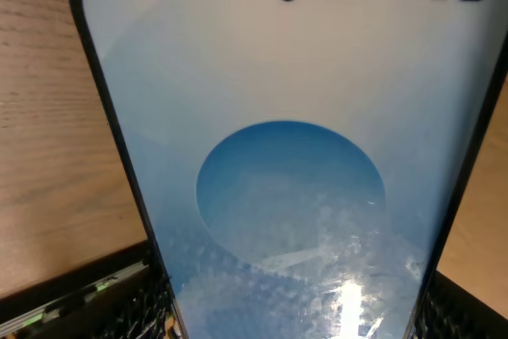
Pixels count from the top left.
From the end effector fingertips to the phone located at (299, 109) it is 2.2 in.
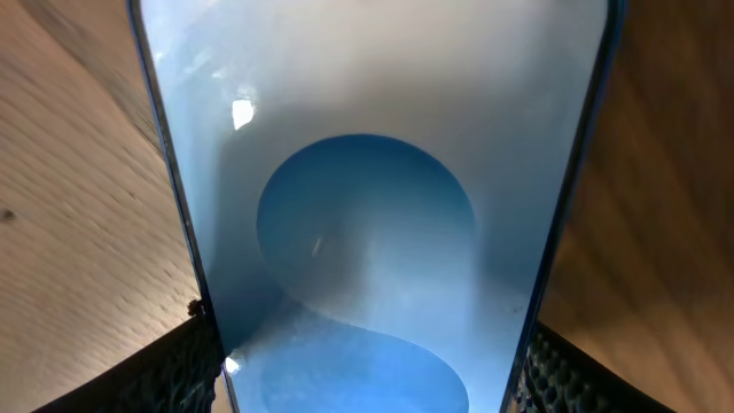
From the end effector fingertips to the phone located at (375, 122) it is 2.3 in.
